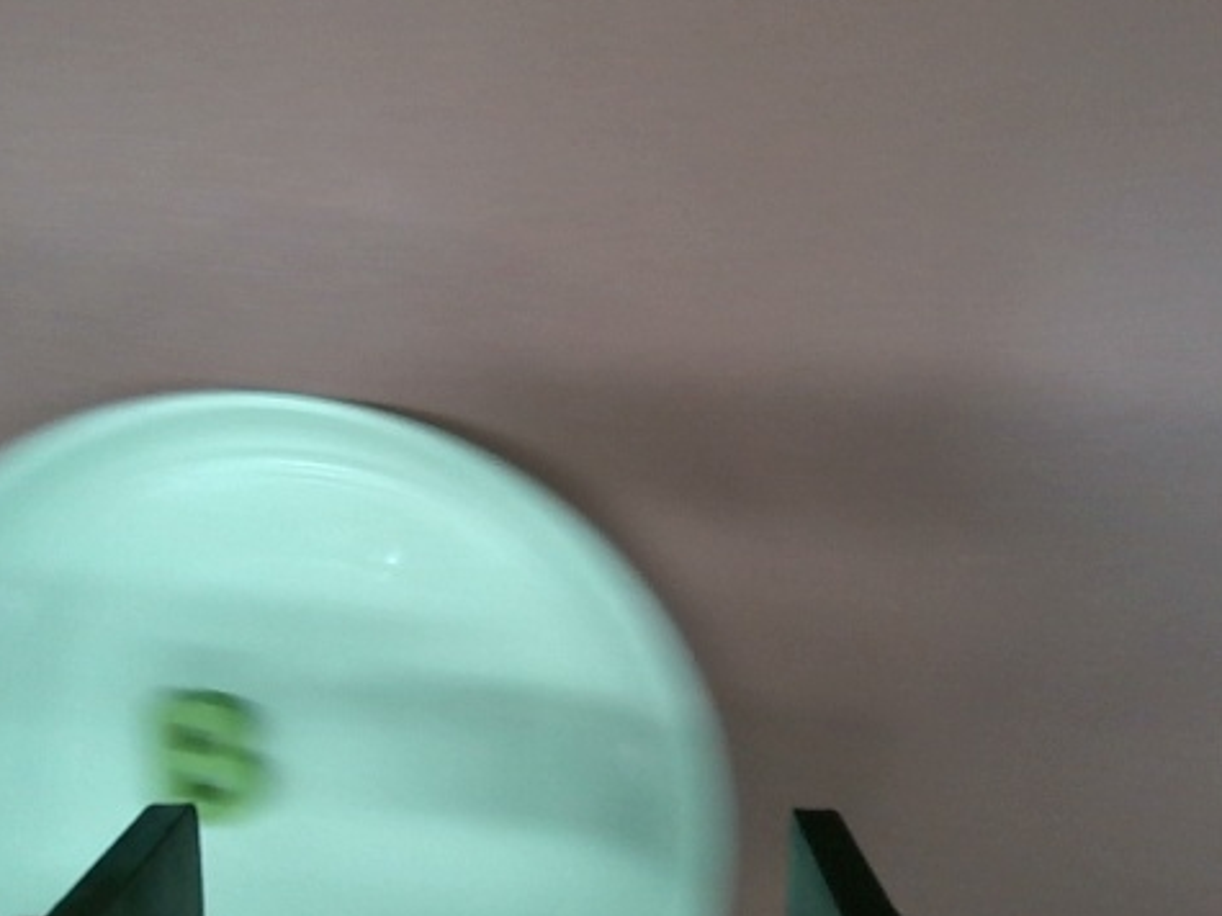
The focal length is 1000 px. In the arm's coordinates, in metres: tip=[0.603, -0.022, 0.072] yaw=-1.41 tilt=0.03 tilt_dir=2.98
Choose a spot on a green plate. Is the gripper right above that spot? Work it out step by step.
Green plate: pixel (294, 616)
Where the gripper would land: (516, 710)
Error right in the picture ≈ -0.053 m
Error up in the picture ≈ 0.024 m
Picture right, in the arm's axes = (cos(yaw), sin(yaw)) = (cos(-1.41), sin(-1.41)) = (0.160, -0.987)
Picture up, in the arm's axes = (-sin(yaw), cos(yaw)) = (0.987, 0.160)
Move = error right · picture right + error up · picture up = -0.053 · (0.160, -0.987) + 0.024 · (0.987, 0.160) = (0.015, 0.056) m
New position = tip + move = (0.603, -0.022) + (0.015, 0.056) = (0.618, 0.034) m
Distance to move = √(0.015² + 0.056²) = 0.058 m
Lined up (within 0.02 m)? 0.058 ≥ 0.02, so no
